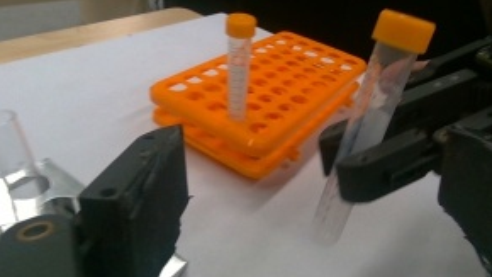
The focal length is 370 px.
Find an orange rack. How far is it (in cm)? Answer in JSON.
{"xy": [304, 73], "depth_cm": 38.9}
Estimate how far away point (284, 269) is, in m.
0.251
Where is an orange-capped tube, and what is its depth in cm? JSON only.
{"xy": [240, 21], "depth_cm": 25.0}
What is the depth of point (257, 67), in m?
0.390
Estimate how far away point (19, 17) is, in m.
1.497
